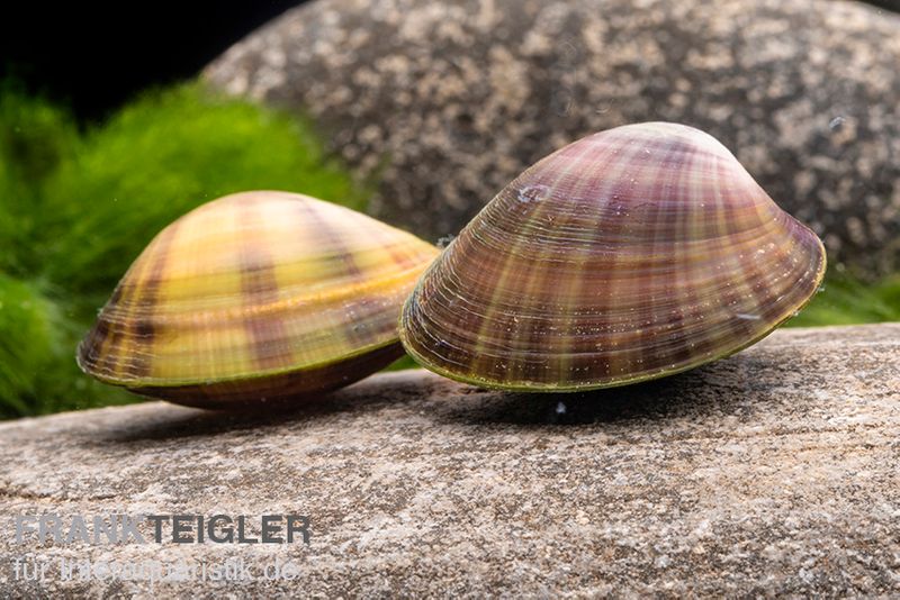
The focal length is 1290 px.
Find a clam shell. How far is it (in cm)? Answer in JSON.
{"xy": [613, 267], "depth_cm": 8.8}
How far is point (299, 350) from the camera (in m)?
0.10
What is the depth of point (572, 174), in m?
0.09
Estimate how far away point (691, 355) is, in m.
0.09
